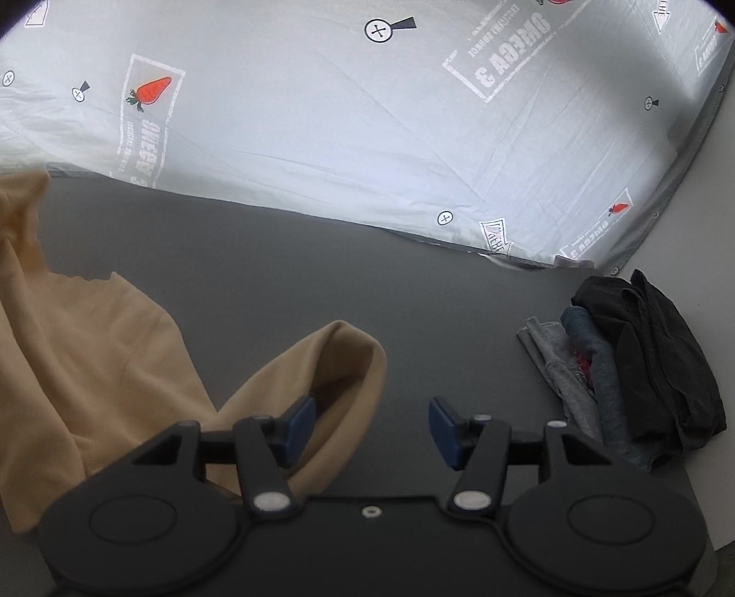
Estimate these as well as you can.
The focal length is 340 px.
Query: Which lies at the greater depth: the spot at (500, 176) or the spot at (178, 101)?
Result: spot at (500, 176)
Query: need distance the spot at (449, 166) to the spot at (500, 176)
Report lengths in m.
Result: 0.087
Query: The spot at (449, 166) is how far from the camera (m)?
Result: 0.426
Query: Does the spot at (414, 436) or the spot at (441, 354) sit farther from the camera?
Result: spot at (441, 354)
